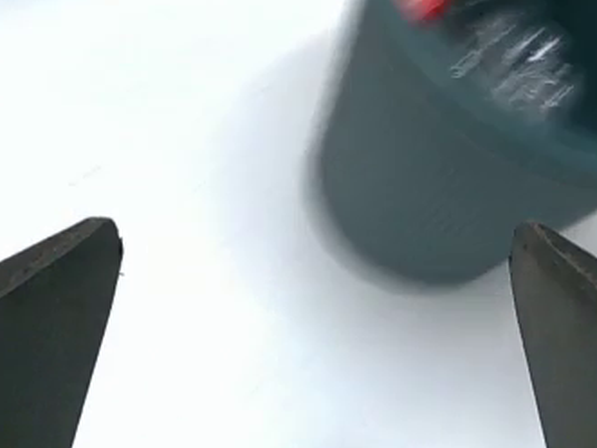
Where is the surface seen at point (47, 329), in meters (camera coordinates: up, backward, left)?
(-0.017, -0.121, 0.041)

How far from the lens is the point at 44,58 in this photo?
50.1cm

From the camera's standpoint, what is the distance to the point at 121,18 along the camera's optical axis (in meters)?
0.527

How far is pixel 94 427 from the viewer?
1.381 feet

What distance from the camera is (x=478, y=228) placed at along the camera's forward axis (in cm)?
37.2

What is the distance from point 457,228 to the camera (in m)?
0.380

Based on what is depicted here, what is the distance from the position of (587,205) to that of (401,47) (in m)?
0.125

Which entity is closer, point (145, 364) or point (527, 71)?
point (527, 71)

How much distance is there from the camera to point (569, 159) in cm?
26.7

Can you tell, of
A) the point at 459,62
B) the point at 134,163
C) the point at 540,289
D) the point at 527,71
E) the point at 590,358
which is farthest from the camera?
the point at 134,163

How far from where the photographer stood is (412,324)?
48.8 centimetres

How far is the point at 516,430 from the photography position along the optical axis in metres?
0.476

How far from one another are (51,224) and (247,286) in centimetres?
13.0

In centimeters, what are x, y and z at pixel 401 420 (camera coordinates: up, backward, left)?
(-12.4, -46.2, -6.6)

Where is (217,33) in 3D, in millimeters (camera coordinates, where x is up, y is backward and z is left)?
(147, -541, 62)

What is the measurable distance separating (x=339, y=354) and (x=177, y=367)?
10.3cm

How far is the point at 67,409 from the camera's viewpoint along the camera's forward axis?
13.1cm

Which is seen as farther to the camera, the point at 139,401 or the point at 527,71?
the point at 139,401

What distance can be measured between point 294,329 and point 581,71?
0.253m

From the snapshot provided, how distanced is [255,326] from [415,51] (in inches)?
9.73

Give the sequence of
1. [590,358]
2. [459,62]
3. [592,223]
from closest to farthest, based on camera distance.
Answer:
[590,358] < [459,62] < [592,223]

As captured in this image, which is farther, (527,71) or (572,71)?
(572,71)

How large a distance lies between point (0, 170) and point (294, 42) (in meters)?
0.236
